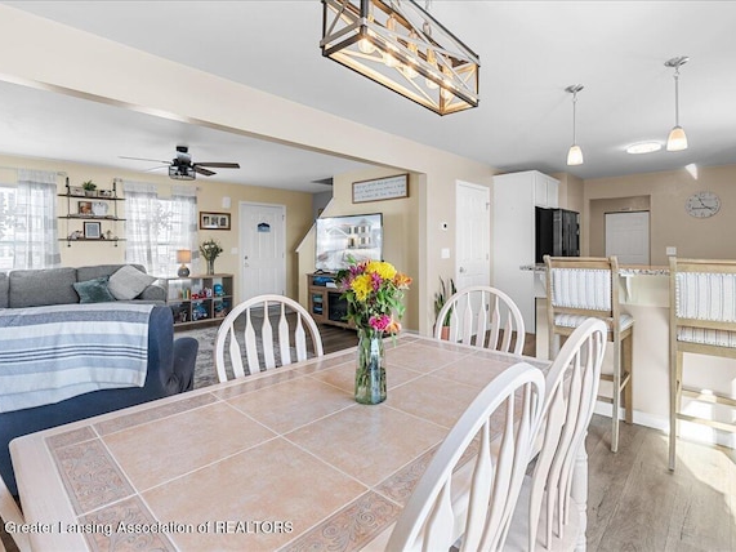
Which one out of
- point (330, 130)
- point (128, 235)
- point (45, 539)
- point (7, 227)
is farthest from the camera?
point (128, 235)

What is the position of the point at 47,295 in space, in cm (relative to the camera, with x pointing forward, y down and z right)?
(462, 24, -380)

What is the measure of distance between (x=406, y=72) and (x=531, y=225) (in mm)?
4361

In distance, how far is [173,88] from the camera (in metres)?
2.45

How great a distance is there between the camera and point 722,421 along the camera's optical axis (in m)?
2.23

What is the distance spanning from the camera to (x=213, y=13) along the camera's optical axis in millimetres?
1962

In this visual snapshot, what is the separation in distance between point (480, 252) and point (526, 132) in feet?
6.12

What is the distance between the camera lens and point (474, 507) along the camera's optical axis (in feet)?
1.94

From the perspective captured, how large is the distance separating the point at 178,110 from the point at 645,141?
444cm

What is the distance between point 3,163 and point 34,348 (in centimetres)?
472

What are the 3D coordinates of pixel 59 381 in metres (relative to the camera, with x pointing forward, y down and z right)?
(1.73, 0.47, -1.37)

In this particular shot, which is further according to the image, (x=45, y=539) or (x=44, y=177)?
(x=44, y=177)

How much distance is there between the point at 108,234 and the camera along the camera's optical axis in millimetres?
5616

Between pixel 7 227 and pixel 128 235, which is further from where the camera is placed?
pixel 128 235

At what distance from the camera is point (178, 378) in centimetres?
225

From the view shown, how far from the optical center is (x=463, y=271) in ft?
16.3

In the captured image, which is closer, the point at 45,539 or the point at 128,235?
the point at 45,539

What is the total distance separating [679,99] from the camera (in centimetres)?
296

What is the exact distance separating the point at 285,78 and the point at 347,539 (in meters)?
2.74

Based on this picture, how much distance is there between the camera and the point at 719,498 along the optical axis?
1778 mm

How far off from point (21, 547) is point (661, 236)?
7178mm

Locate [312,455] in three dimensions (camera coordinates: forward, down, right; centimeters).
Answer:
(90, 42, -13)

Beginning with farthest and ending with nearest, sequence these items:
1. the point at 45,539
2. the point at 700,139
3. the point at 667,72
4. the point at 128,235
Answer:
the point at 128,235 → the point at 700,139 → the point at 667,72 → the point at 45,539
